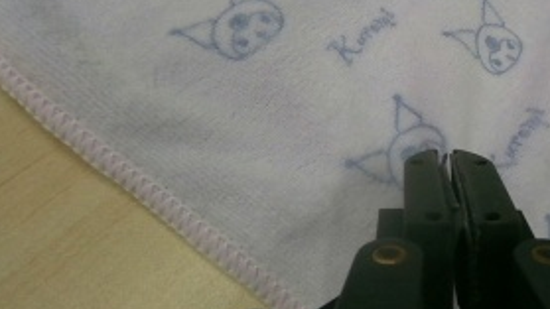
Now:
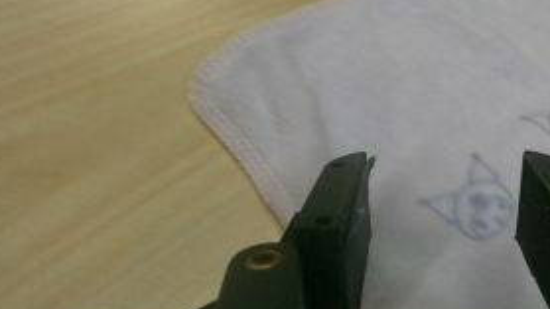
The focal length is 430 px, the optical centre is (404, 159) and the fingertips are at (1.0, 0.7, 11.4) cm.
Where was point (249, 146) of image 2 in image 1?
out of view
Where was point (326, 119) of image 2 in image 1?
out of view
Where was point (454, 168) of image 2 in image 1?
out of view
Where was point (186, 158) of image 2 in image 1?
out of view
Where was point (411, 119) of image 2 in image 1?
out of view
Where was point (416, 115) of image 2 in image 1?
out of view
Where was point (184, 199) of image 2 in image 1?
out of view
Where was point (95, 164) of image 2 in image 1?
out of view
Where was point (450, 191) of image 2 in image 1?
[209, 18]
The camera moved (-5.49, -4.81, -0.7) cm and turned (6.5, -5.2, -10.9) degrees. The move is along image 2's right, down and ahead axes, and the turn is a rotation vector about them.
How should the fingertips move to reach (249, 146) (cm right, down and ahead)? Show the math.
Same point in image 1: out of view, so can't triangulate
Depth ~ 13.6 cm
Right of the camera = (x - centre x) * depth / focal length = (249 - 404) * 13.6 / 430 = -4.9 cm
Down from the camera = (y - centre y) * depth / focal length = (146 - 159) * 13.6 / 430 = -0.4 cm
Offset = (right, down, depth) - fingertips = (-4.9, -0.4, 13.6) - (1.0, 0.7, 11.4) = (-5.9, -1.1, 2.2) cm
Between the fingers? no
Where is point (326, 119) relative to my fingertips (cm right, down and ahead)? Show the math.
Same point in image 1: out of view, so can't triangulate
Depth ~ 14.8 cm
Right of the camera = (x - centre x) * depth / focal length = (326 - 404) * 14.8 / 430 = -2.7 cm
Down from the camera = (y - centre y) * depth / focal length = (119 - 159) * 14.8 / 430 = -1.4 cm
Offset = (right, down, depth) - fingertips = (-2.7, -1.4, 14.8) - (1.0, 0.7, 11.4) = (-3.7, -2.1, 3.4) cm
Between the fingers? no
